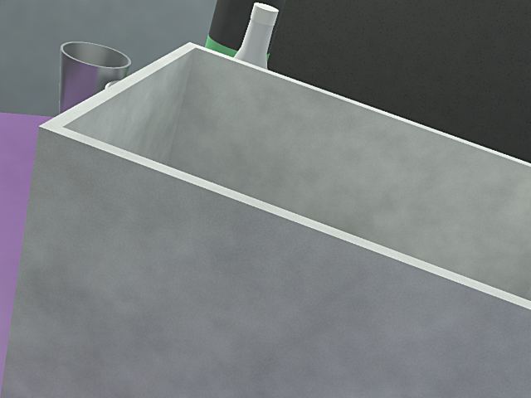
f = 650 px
<question>Using depth, how far is the spot at pixel [444, 298] from the spot at pixel [286, 29]? A rough figure will do.</question>
<answer>roughly 3.7 m</answer>
<question>State how much farther from the camera the spot at pixel [286, 29] is than the spot at pixel [444, 298]. A rough figure will do.</question>
<answer>roughly 3.5 m</answer>
<question>Of the spot at pixel [99, 374] and the spot at pixel [442, 43], which one is farther from the camera?</question>
<answer>the spot at pixel [442, 43]</answer>
<question>Compare the depth of the spot at pixel [271, 322] and the spot at pixel [322, 71]. Which is farther?</question>
<answer>the spot at pixel [322, 71]</answer>
<question>Would you say the spot at pixel [380, 49] sits under 2 m away from the camera? Yes or no?</question>
<answer>no</answer>
<question>how far apart the spot at pixel [99, 374] and the spot at pixel [442, 43]
A rough figure will do.</question>
<answer>roughly 3.6 m</answer>
<question>Tell me the distance between the spot at pixel [380, 49] and the spot at pixel [322, 71]. A rough figure will do.</question>
<answer>roughly 0.4 m</answer>
